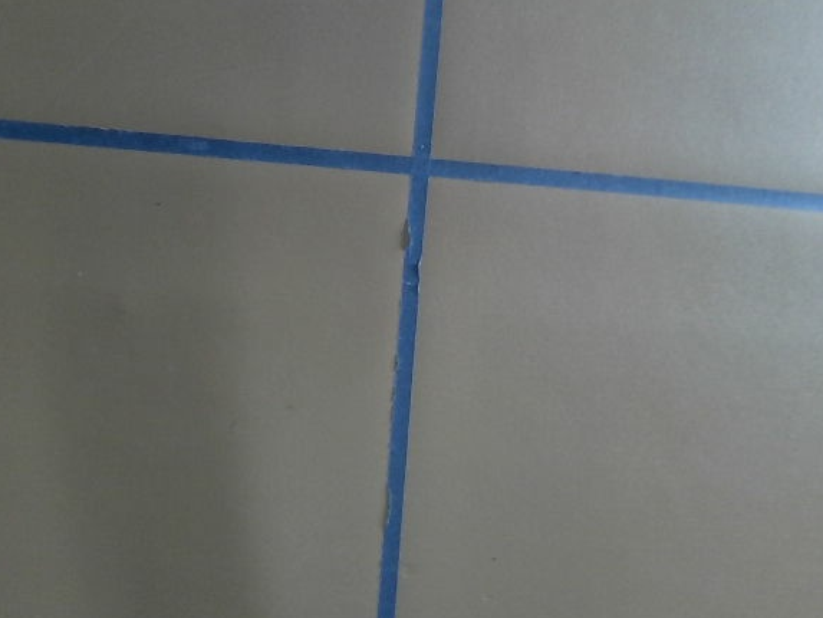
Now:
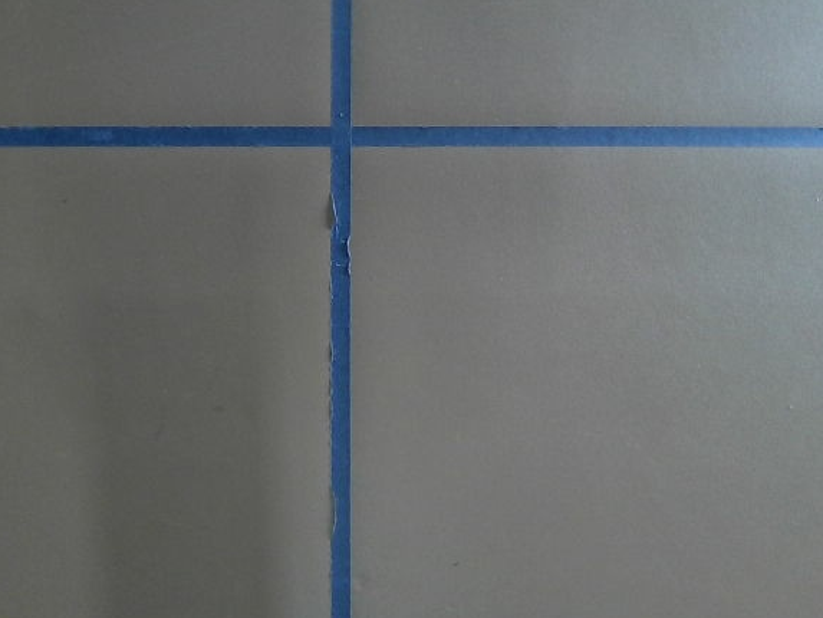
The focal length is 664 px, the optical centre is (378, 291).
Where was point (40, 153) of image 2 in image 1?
[139, 157]
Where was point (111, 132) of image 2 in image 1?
[208, 144]
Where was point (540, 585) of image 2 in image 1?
[564, 583]
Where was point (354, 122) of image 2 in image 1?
[433, 155]
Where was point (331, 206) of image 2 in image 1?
[406, 229]
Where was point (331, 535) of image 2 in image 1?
[382, 529]
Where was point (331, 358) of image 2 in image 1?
[395, 368]
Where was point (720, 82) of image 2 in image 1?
[755, 148]
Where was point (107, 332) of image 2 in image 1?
[189, 330]
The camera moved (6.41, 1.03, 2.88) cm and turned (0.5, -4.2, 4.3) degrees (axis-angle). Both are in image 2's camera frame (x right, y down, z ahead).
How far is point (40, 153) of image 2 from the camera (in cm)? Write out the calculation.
Match in image 1: (139, 157)
Lens distortion: small
Without the rotation = (139, 157) rotated by (-0.5, 4.2, -4.3) degrees = (184, 182)
Disparity in x = 184 - 40 = 144 px
Pixels from centre = 184 - 378 = -194 px
Depth = (focal length * move right - pixels from centre * move ahead) / disparity = (664 * 6.41 - (-194) * 2.88) / 144 = (4256.24 - (-558.72)) / 144 = 4814.96 / 144 = 33.4 cm
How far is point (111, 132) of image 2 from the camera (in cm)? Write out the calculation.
Match in image 1: (208, 144)
Lens distortion: small
Without the rotation = (208, 144) rotated by (-0.5, 4.2, -4.3) degrees = (249, 164)
Disparity in x = 249 - 111 = 138 px
Pixels from centre = 249 - 378 = -129 px
Depth = (focal length * move right - pixels from centre * move ahead) / disparity = (664 * 6.41 - (-129) * 2.88) / 138 = (4256.24 - (-371.52)) / 138 = 4627.76 / 138 = 33.5 cm
